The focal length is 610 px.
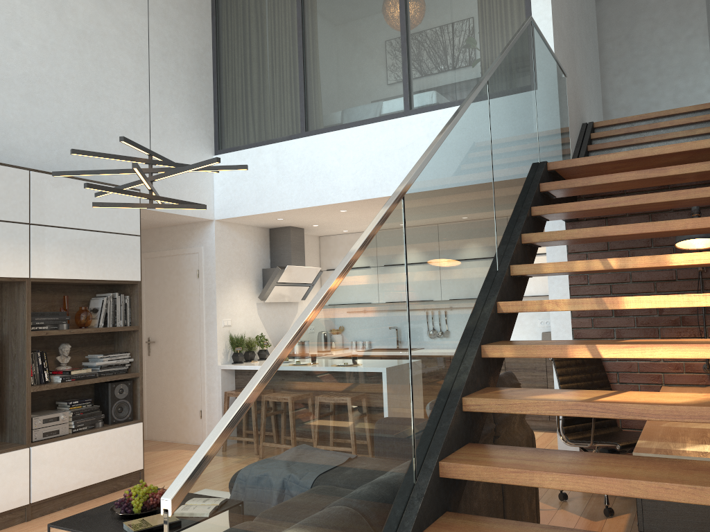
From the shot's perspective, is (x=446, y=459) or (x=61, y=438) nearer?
(x=446, y=459)

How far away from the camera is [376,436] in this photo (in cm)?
176

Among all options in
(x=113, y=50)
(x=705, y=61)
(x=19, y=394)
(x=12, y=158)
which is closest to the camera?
(x=19, y=394)

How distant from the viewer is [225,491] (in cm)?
120

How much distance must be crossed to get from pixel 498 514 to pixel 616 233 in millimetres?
1458

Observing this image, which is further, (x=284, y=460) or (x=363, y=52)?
(x=363, y=52)

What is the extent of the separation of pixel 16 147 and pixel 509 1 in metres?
4.13

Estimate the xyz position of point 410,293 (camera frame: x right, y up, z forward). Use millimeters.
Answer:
(185, -91, 2035)

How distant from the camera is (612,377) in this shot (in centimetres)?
461

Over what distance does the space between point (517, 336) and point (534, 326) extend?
0.23m

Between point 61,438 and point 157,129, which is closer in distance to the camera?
point 61,438

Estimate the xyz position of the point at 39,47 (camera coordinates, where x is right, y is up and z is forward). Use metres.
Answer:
(-2.54, 1.76, 4.95)

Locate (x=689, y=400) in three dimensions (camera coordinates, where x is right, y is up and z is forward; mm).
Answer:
(1098, -440, 2019)

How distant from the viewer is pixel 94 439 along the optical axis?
15.6 feet

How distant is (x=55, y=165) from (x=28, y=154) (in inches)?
9.0

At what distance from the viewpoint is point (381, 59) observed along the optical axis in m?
5.74

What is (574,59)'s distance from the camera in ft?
19.0

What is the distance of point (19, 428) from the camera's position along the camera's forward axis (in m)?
4.34

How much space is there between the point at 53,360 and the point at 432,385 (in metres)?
3.80

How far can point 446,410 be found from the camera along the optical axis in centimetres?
221

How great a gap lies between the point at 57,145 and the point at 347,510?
4.49 metres

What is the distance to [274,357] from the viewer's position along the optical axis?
137cm

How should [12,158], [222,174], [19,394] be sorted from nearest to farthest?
[19,394] < [12,158] < [222,174]
